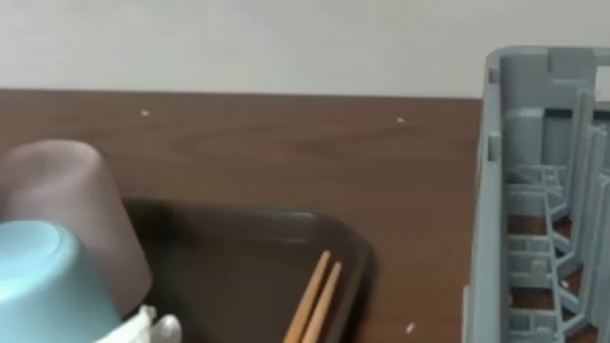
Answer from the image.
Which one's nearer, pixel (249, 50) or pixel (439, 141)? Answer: Pixel (439, 141)
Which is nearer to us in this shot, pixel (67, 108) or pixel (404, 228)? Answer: Pixel (404, 228)
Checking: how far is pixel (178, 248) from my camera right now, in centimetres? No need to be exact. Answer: 43 cm
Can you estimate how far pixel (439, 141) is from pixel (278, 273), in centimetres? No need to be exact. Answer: 20 cm
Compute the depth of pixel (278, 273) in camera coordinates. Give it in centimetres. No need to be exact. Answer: 40 cm
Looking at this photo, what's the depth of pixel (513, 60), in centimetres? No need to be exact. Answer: 41 cm
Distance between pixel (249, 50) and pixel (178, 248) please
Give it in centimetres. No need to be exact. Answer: 25 cm
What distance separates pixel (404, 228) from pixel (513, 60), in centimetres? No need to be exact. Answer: 13 cm
